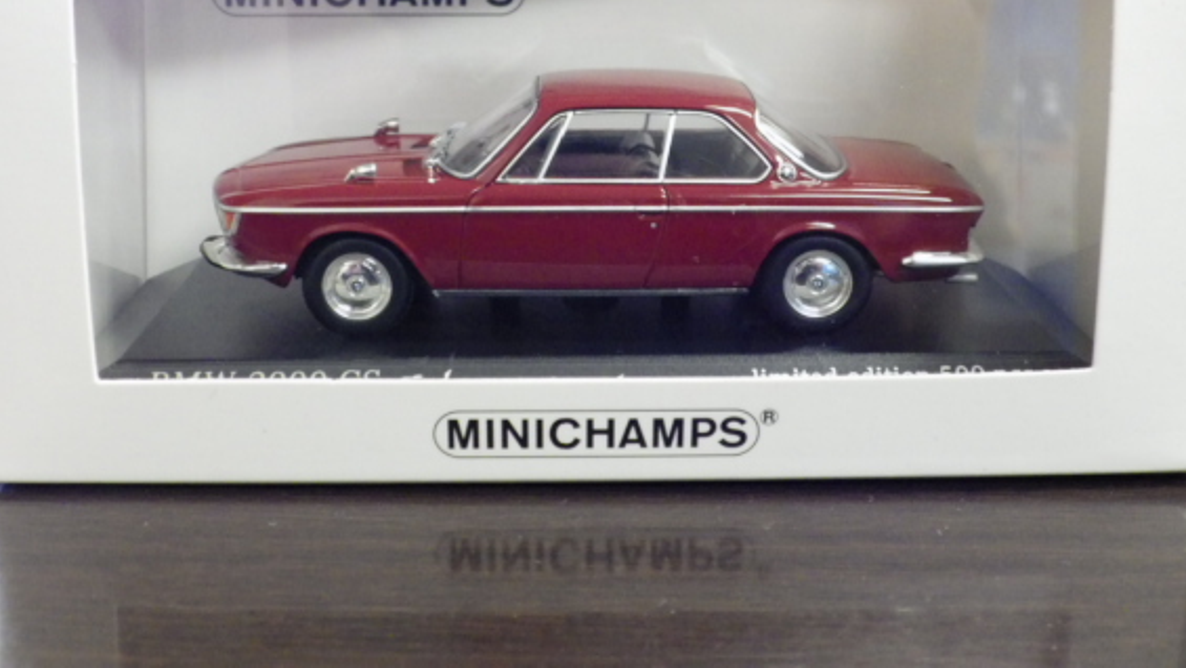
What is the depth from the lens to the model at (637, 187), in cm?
22.0
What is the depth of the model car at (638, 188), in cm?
22.0
